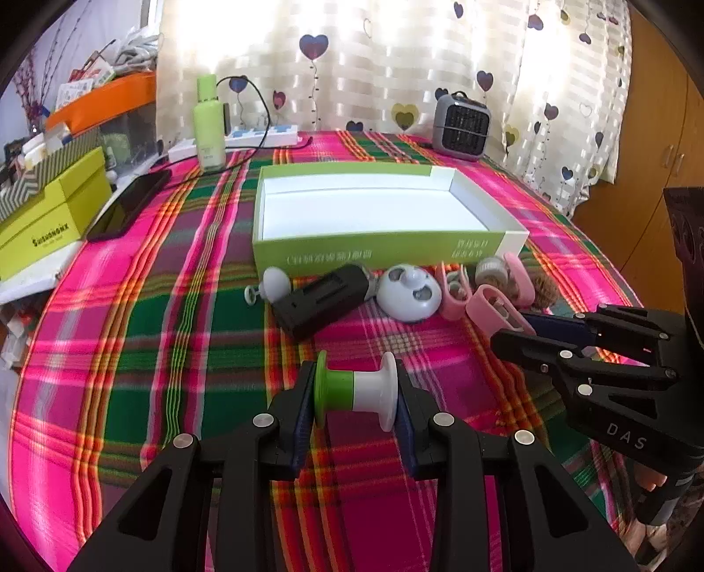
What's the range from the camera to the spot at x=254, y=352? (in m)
Around 0.150 m.

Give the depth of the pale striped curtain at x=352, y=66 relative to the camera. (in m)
Around 0.429 m.

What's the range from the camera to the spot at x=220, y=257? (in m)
Around 0.203 m.

